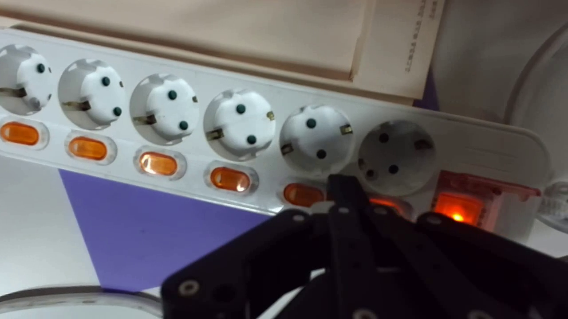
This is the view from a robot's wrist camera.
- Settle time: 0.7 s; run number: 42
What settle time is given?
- 0.7 s
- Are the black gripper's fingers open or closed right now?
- The gripper looks closed.
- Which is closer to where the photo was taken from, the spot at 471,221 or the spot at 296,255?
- the spot at 296,255
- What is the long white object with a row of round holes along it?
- A power strip
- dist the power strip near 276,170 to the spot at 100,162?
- approximately 10.2 cm
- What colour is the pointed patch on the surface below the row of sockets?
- The patch is purple.
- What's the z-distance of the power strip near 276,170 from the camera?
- approximately 17.8 cm
